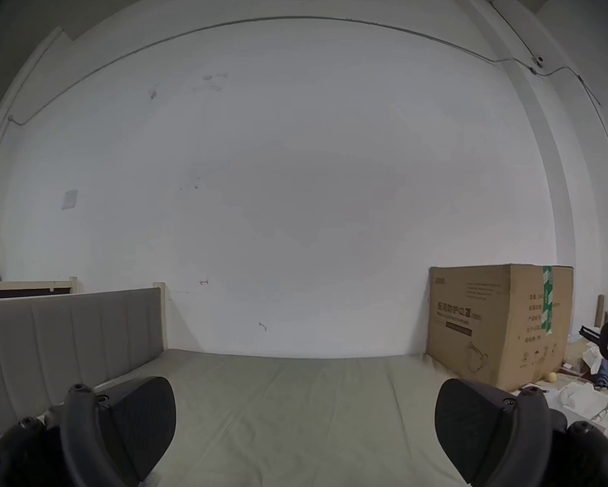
What's the depth of the surface at (259, 372) in this frame?
90.7 centimetres

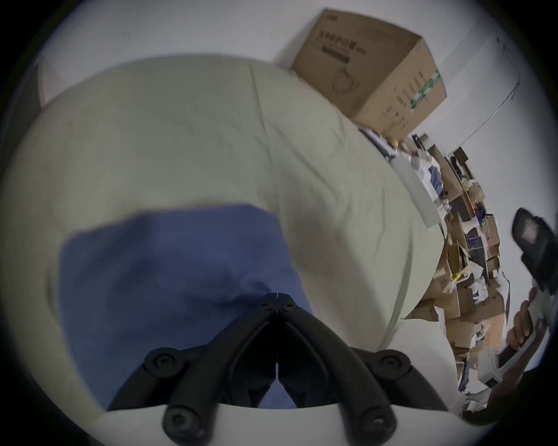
What's the depth of the surface at (188, 194) in this frame?
15.6 centimetres

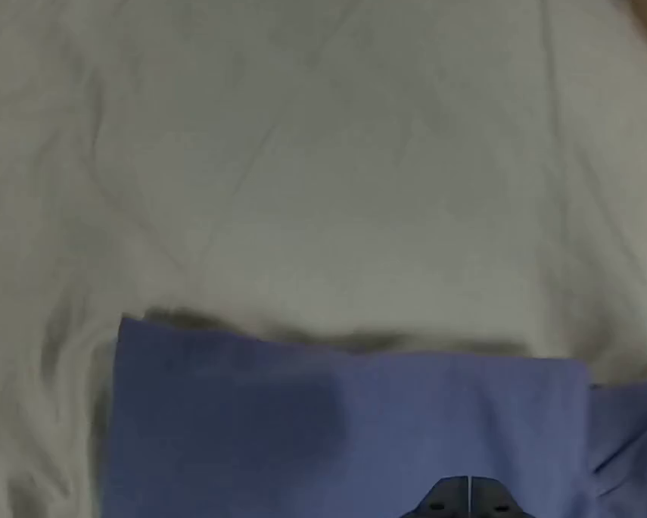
What's the depth of the surface at (182, 264) in this frame?
21.7 centimetres

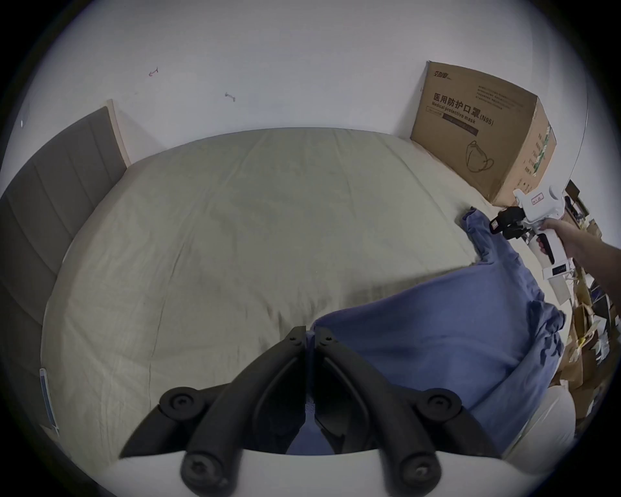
What's the depth of the surface at (168, 135) in this frame?
55.8 centimetres

